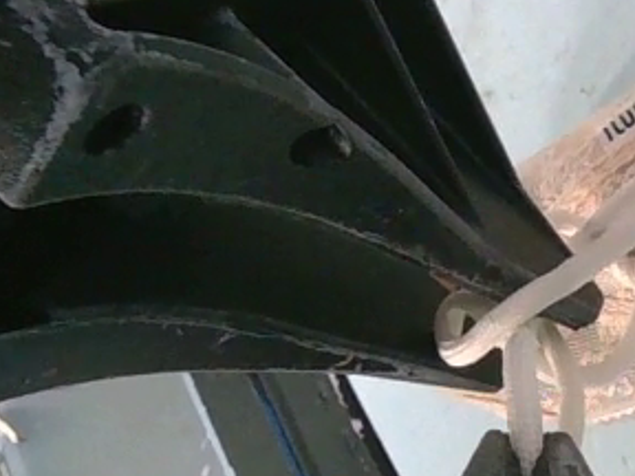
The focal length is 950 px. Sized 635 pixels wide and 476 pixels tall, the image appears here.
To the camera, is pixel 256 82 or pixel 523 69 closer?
pixel 256 82

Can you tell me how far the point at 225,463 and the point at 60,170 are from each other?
455 mm

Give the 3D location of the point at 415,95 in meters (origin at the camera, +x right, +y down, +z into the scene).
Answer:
(0.017, -0.024, 0.167)

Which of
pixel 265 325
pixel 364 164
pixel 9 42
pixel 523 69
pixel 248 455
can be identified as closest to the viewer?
pixel 9 42

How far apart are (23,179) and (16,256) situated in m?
0.04

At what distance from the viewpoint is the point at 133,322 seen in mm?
150

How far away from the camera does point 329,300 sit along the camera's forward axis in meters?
0.17

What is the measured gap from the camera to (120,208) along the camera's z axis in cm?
15.7

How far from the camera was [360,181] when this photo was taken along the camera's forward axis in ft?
0.47

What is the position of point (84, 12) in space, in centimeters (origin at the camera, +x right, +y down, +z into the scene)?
(-2.2, -2.2, 10.4)

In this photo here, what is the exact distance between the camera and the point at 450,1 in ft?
1.20

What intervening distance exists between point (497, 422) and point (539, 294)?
8.01 inches

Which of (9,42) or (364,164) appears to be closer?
(9,42)

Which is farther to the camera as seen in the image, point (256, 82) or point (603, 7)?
point (603, 7)

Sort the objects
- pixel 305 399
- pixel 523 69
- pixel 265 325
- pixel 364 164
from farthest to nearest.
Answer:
pixel 305 399 > pixel 523 69 > pixel 265 325 > pixel 364 164

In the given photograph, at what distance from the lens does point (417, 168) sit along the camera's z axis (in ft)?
0.55

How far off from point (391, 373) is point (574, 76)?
169 millimetres

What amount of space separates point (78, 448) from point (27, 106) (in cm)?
69.1

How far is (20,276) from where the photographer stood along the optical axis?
14.1 cm

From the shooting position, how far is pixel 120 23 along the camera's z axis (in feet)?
0.37

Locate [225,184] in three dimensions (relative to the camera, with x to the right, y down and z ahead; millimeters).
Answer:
(-11, -7, 132)

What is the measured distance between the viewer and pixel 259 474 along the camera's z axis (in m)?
0.51
